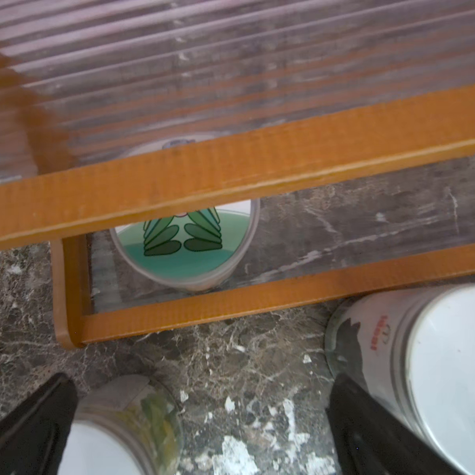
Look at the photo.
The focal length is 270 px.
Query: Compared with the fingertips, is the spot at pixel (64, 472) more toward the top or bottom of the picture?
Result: The spot at pixel (64, 472) is nearer the bottom of the picture than the fingertips.
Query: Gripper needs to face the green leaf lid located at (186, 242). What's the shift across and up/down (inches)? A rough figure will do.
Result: The move is 0 inches left and 1 inch up.
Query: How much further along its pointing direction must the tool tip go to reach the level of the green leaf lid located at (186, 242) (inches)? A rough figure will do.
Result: About 2 inches.
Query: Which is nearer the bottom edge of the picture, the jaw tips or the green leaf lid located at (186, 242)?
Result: The jaw tips are closer to the bottom edge than the green leaf lid located at (186, 242).
